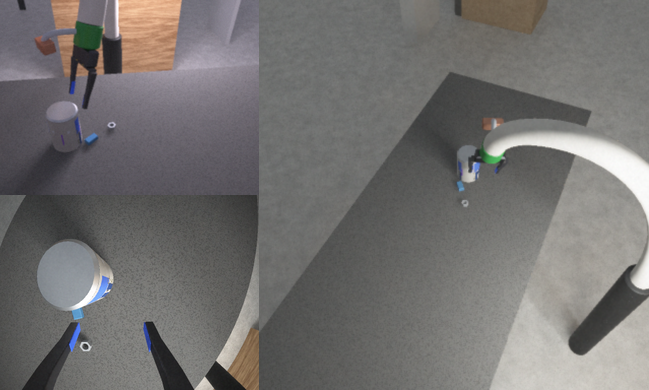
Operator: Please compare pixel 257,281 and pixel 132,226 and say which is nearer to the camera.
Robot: pixel 132,226
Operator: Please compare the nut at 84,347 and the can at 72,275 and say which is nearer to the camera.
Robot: the can
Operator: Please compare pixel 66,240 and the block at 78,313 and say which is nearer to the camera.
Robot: pixel 66,240
